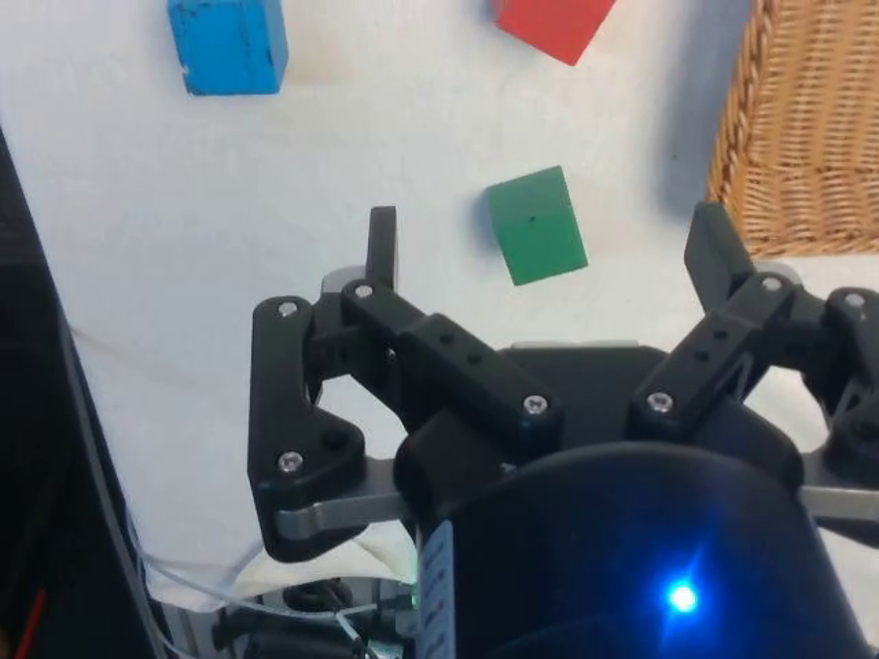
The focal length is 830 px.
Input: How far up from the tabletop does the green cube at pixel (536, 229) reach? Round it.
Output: 2 in
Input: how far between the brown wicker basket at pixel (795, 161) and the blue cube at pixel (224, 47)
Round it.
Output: 14 in
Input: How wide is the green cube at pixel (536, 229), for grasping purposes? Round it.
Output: 2 in
